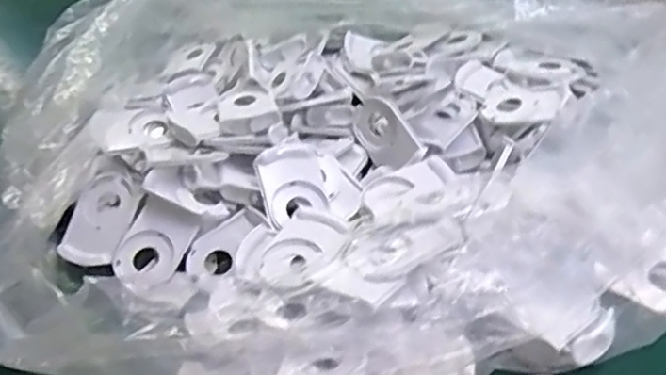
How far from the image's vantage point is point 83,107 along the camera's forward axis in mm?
619

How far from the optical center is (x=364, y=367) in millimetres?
419

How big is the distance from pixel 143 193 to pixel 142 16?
311mm

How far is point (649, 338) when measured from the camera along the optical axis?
1.525ft

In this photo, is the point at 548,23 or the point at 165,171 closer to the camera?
the point at 165,171

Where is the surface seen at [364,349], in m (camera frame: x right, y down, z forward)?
(0.020, 0.105, 0.417)

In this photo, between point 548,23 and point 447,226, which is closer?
point 447,226

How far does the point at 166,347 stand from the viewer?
1.342ft

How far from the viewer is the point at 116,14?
73.3 cm

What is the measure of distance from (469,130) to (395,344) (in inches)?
10.15

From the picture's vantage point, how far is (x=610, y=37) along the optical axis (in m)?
0.642

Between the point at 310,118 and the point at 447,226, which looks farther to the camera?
the point at 310,118

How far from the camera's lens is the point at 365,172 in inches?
24.12

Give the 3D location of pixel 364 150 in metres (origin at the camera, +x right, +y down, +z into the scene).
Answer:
(0.030, -0.036, 0.623)

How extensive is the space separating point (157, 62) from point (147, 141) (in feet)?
0.673

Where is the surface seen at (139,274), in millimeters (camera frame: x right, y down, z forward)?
(-165, 74, 550)

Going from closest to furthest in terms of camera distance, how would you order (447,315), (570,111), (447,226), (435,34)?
1. (447,315)
2. (447,226)
3. (570,111)
4. (435,34)

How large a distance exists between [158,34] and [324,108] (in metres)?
0.300

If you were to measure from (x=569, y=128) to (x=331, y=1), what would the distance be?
36.0 cm

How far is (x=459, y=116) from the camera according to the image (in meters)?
0.623

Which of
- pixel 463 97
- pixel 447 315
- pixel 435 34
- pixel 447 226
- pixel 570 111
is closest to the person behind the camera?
pixel 447 315

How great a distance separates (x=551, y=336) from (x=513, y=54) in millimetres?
361

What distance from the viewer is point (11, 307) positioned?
0.516m
